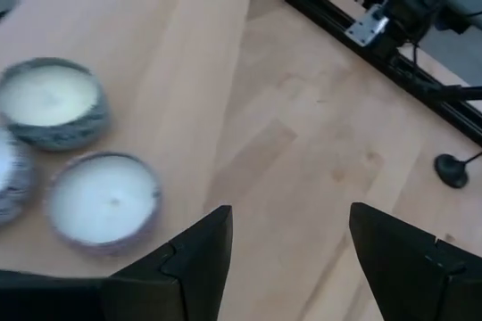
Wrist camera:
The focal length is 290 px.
<question>How far should I advance the hand so its fingertips are level with the speckled cup near (67, 136)? Tell me briefly.</question>
<answer>About 0.080 metres, forward only.</answer>
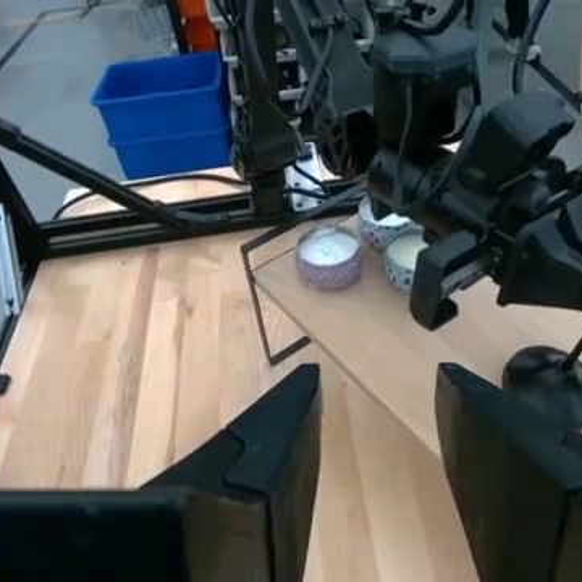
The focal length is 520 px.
<question>How far should I advance the hand so its fingertips are level with the small cup near (395, 265)? Tell me briefly.</question>
<answer>About 0.341 metres, forward only.</answer>
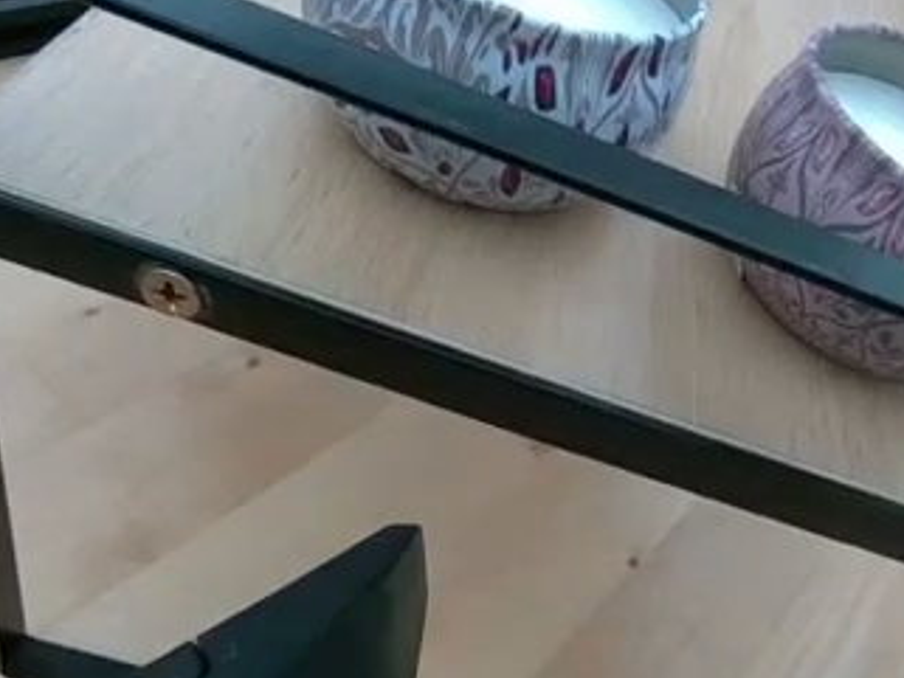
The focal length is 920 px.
<question>How far should I advance the hand so its fingertips are level with the patterned cup near (809, 167)? Tell me briefly.</question>
<answer>About 0.047 metres, forward only.</answer>
